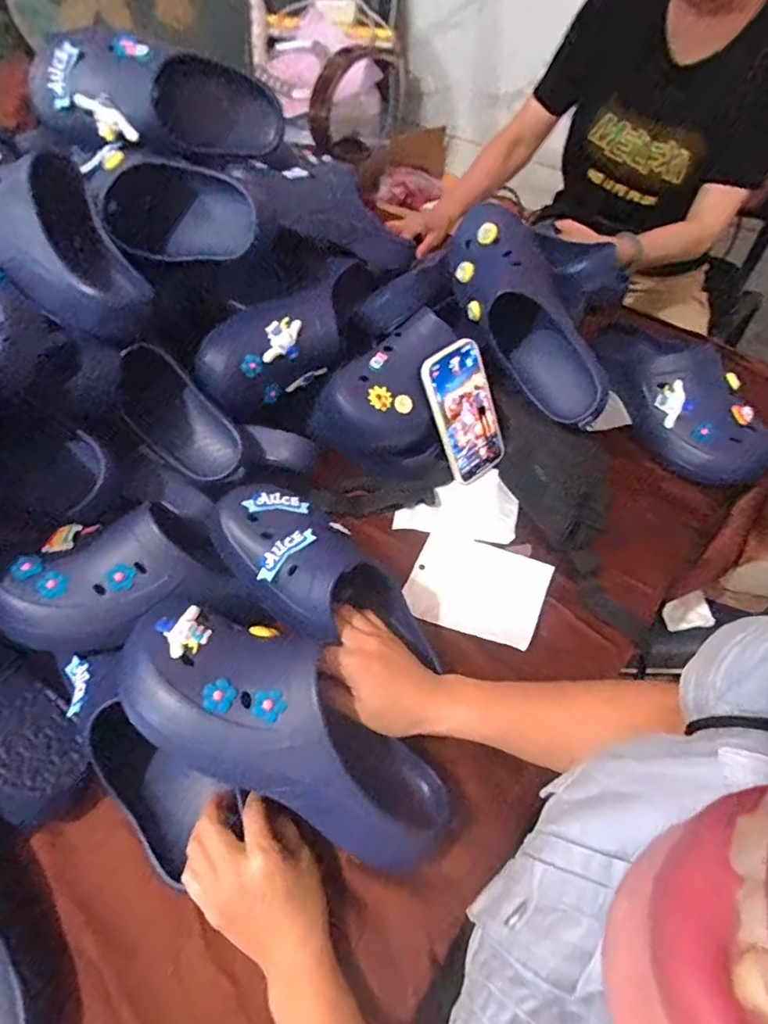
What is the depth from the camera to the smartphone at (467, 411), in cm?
67.7
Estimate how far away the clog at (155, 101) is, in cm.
60.5
